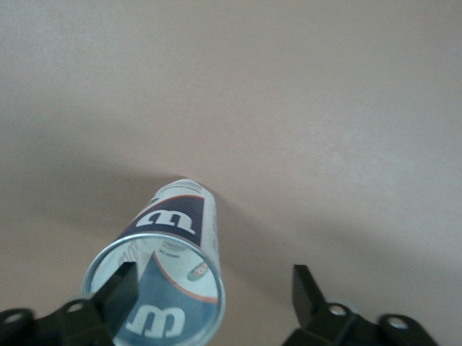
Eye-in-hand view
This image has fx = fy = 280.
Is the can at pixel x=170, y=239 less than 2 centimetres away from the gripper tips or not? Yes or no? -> no
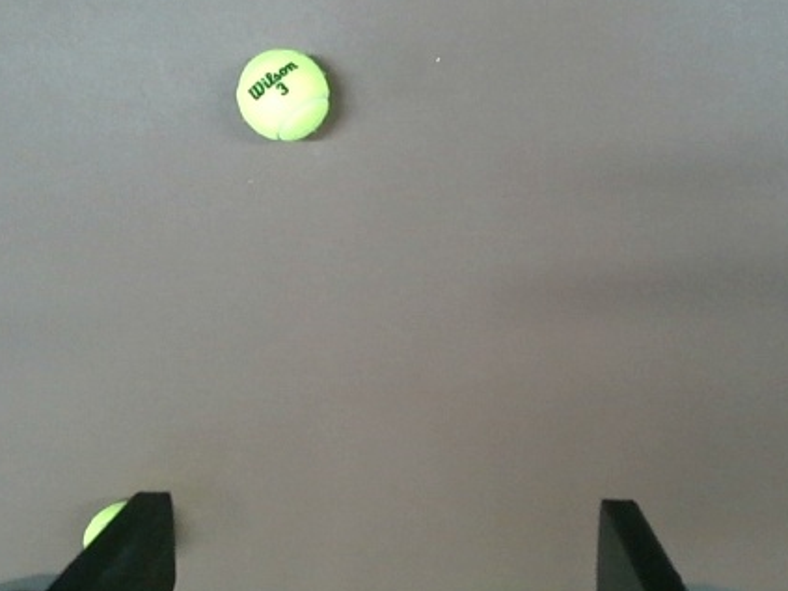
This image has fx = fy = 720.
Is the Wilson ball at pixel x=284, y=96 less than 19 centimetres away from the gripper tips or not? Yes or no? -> no
